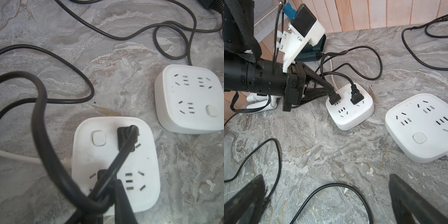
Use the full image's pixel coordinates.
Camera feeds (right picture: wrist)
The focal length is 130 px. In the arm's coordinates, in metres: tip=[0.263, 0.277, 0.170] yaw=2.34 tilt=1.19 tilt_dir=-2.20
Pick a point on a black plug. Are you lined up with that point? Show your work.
Black plug: at (334, 99)
Spot straight below the gripper: (365, 202)
Gap right in the image ~ -0.031 m
Gap up in the image ~ 0.185 m
Image right, in the arm's axes = (cos(yaw), sin(yaw)) = (cos(2.34), sin(2.34)) = (-0.696, 0.718)
Image up, in the arm's axes = (-sin(yaw), cos(yaw)) = (-0.718, -0.696)
Move = gap right * image right + gap up * image up = -0.031 * (-0.696, 0.718) + 0.185 * (-0.718, -0.696) = (-0.111, -0.151) m
Target = tip + move = (0.263, 0.277) + (-0.111, -0.151) = (0.152, 0.126) m
Distance to move = sqrt((-0.111)**2 + (-0.151)**2) = 0.187 m
Lined up (within 0.02 m)? 0.187 >= 0.02, so no
